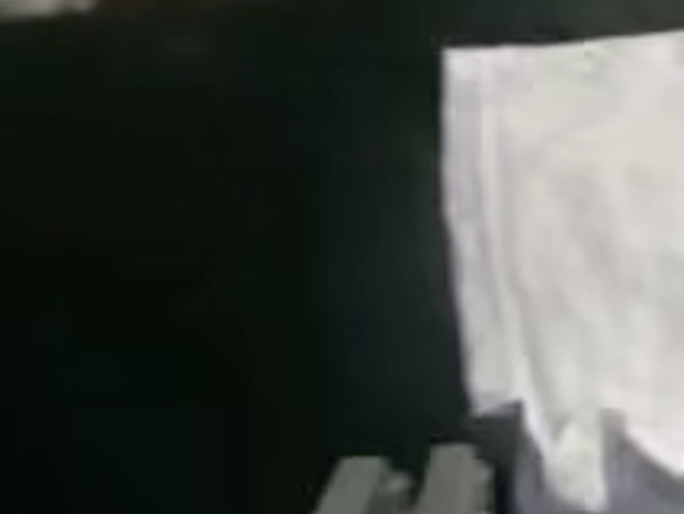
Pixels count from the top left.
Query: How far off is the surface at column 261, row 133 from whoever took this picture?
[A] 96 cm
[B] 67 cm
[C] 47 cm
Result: [C]
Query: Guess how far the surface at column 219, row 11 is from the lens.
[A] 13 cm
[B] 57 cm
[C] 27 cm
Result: [B]
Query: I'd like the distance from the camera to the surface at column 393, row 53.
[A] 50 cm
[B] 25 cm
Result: [A]
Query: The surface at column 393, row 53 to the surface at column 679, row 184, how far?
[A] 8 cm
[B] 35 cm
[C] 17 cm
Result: [C]
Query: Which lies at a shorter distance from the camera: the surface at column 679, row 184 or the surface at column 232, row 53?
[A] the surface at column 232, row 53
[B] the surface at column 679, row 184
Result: [B]
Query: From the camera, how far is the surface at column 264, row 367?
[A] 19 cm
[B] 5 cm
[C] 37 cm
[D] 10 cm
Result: [C]
